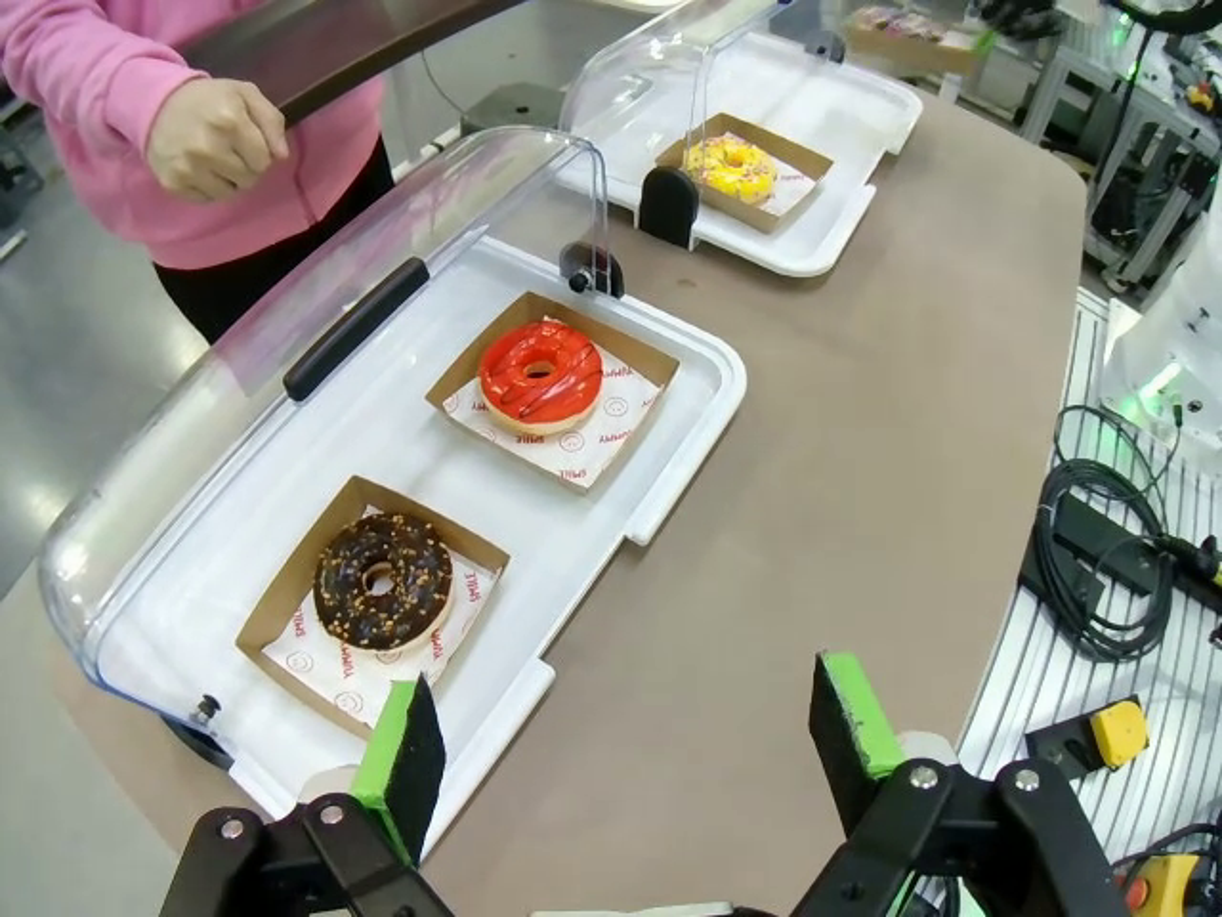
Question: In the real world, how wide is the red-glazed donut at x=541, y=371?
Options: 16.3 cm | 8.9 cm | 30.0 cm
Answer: 8.9 cm

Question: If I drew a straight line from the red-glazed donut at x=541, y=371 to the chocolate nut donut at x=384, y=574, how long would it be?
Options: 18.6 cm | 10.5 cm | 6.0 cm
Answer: 18.6 cm

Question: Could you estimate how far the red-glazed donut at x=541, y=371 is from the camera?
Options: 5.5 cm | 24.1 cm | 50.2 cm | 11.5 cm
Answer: 50.2 cm

